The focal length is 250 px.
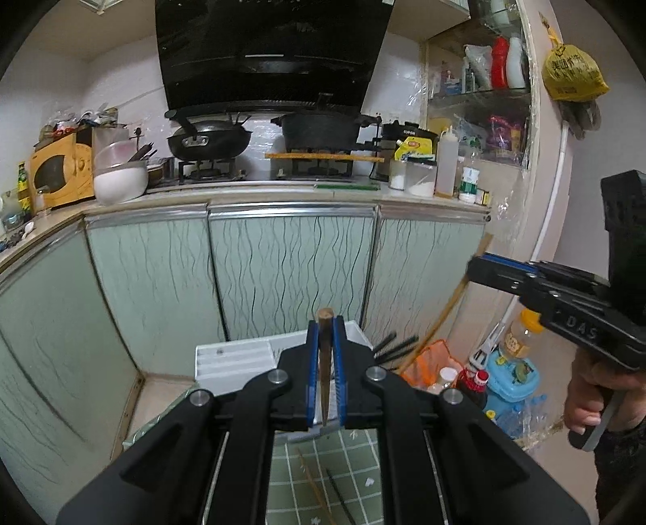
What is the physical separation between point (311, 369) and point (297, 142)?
0.84 m

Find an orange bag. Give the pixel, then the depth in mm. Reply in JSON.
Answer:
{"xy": [431, 360], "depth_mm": 802}

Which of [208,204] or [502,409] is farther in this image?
[502,409]

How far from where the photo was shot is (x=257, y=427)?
0.185 feet

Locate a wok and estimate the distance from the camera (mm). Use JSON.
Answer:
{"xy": [208, 139], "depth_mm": 641}

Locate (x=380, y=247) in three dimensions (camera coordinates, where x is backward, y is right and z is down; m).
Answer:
(-0.690, 0.161, -0.057)

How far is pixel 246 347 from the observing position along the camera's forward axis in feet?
1.02

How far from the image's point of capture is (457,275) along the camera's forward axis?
800 mm

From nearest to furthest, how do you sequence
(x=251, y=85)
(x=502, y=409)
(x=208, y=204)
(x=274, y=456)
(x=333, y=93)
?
(x=274, y=456), (x=208, y=204), (x=502, y=409), (x=251, y=85), (x=333, y=93)

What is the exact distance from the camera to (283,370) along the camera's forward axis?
0.08 m

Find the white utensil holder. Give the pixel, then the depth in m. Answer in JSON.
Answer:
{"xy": [238, 358], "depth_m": 0.292}

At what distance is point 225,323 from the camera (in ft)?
2.40

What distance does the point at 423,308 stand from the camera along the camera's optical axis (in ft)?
2.73

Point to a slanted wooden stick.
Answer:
(443, 313)

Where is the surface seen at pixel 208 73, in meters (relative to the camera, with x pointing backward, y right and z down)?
(-0.695, -0.463, -0.790)

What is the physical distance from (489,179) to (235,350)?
0.90 meters

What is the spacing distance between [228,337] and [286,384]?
2.515 feet

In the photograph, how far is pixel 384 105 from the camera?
1016 millimetres

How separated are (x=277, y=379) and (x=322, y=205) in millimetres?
581

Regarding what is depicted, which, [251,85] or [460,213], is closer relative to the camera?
[460,213]

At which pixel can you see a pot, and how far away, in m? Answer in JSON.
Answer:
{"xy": [321, 129], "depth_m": 0.731}

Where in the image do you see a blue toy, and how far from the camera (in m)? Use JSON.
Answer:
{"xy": [510, 384], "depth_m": 0.634}

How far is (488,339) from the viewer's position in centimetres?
73.6
